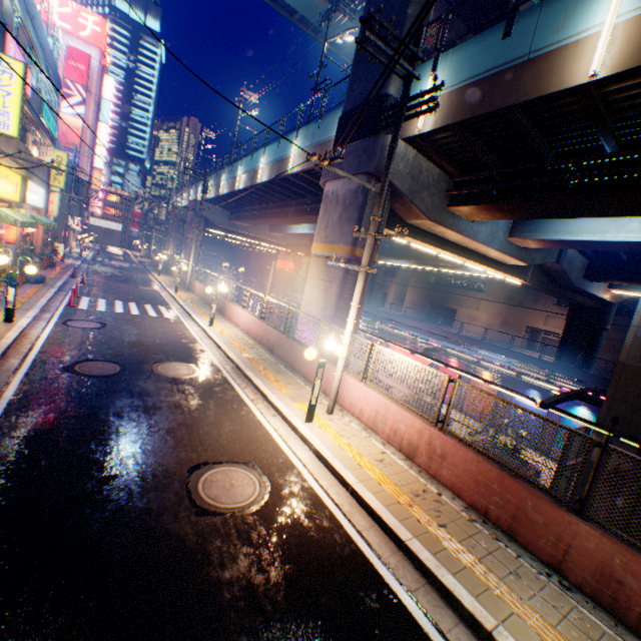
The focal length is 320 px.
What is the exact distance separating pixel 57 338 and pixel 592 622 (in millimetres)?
14424

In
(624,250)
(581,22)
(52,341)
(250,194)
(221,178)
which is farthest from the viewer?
(221,178)

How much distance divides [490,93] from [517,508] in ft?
34.8

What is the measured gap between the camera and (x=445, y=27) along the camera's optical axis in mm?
10703

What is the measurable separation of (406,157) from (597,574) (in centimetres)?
1256

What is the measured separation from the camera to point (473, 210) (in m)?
13.7

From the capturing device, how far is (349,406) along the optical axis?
368 inches

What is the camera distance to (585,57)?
7426 mm

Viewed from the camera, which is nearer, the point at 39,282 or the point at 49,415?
the point at 49,415

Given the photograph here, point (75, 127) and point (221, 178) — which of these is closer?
point (221, 178)

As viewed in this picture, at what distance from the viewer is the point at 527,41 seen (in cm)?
853

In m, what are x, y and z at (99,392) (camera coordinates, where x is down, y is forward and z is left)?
(1.75, 7.83, 5.40)

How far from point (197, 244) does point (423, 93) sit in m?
36.3

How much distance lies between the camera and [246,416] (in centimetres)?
829

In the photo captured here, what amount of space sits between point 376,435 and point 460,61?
11771 millimetres

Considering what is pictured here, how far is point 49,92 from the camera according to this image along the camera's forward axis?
19.8 meters

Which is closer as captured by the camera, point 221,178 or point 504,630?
point 504,630

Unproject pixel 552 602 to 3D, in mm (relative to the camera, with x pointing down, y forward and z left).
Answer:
(3938, 4477, -3239)

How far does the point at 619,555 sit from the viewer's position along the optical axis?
174 inches

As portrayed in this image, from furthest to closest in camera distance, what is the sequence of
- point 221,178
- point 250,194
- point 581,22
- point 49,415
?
point 221,178 → point 250,194 → point 581,22 → point 49,415

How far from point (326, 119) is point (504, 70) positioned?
9.69m

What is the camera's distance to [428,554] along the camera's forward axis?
15.9 ft

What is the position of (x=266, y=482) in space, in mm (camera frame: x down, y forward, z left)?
(3002, 5949, 995)
